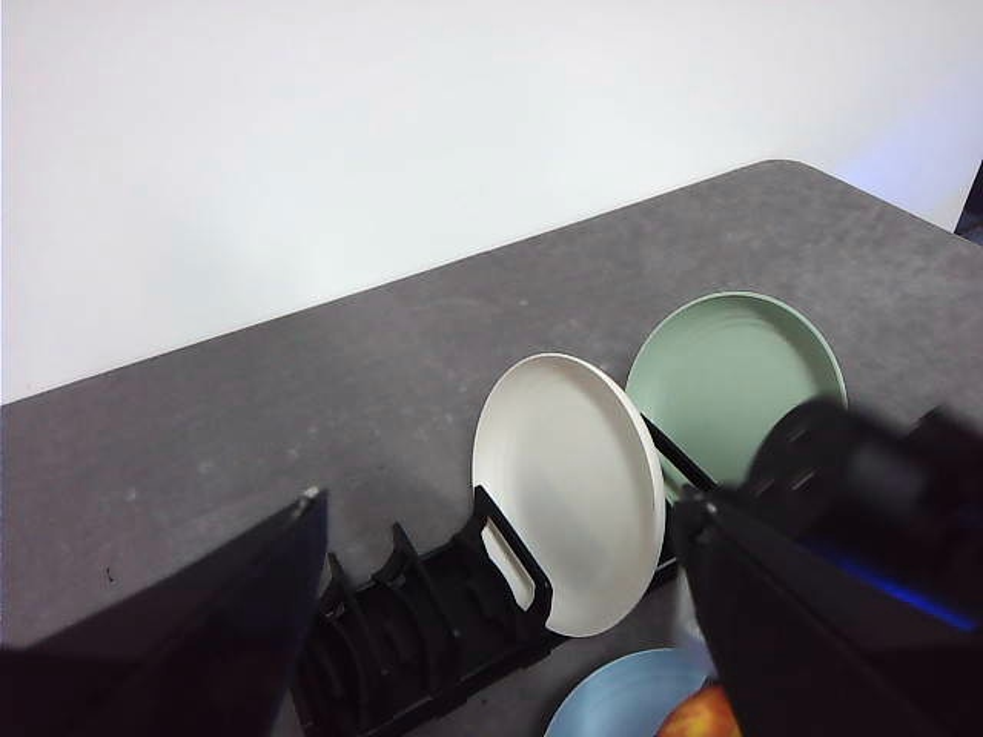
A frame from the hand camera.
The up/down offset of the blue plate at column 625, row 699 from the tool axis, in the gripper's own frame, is 32 cm down.
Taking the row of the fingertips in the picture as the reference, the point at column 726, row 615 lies below it.
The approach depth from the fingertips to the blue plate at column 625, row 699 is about 26 cm.
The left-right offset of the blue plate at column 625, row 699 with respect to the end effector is 9 cm to the right.
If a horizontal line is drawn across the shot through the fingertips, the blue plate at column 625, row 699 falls below it.
